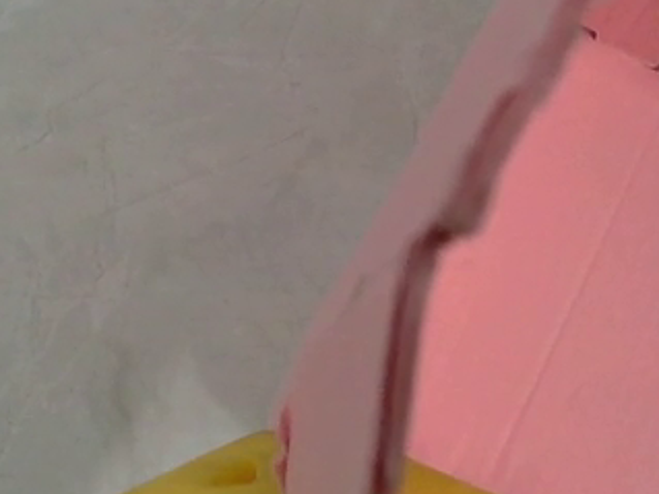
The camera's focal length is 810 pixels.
* **sensor-to-pixel (600, 348) distance (millimetres):** 207
* **sensor-to-pixel (383, 102) distance (millimetres):** 232
* **sensor-to-pixel (310, 226) distance (millimetres):** 219
* **sensor-to-pixel (151, 464) distance (millimetres):** 199
* **sensor-to-pixel (244, 492) distance (millimetres):** 79
* **sensor-to-pixel (368, 104) distance (millimetres):** 232
